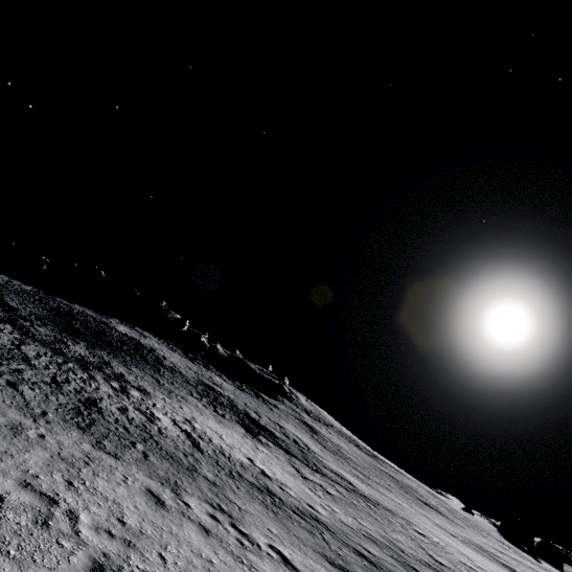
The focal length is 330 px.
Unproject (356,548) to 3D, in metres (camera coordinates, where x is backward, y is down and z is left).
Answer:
(-13.53, 10.67, -2.78)

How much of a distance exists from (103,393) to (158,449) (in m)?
6.07

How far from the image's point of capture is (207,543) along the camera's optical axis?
7732mm

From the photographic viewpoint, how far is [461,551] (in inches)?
1037

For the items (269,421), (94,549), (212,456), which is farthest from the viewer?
(269,421)

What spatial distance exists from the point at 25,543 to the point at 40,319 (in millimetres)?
30362

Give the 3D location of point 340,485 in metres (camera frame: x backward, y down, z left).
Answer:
(-26.38, 15.86, -4.20)

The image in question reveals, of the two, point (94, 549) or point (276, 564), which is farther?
point (276, 564)

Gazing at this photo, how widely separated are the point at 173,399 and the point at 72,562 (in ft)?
69.2

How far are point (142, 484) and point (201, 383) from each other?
95.7 feet

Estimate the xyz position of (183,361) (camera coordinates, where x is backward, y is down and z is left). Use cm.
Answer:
(-4533, 1062, 1422)

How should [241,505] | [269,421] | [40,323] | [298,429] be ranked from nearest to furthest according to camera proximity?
[241,505] < [40,323] < [269,421] < [298,429]

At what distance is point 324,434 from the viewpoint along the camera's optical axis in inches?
2134

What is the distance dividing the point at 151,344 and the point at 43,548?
42.1 m

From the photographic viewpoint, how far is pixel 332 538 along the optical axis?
13.2 m

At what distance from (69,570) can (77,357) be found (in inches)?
830

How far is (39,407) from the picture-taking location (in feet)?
36.3

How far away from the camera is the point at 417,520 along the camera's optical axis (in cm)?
3037

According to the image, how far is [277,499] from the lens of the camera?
14.6 m

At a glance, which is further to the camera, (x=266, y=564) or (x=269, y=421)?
(x=269, y=421)

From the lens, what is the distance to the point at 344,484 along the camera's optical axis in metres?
28.1

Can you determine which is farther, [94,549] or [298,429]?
[298,429]

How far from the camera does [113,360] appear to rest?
27.4m
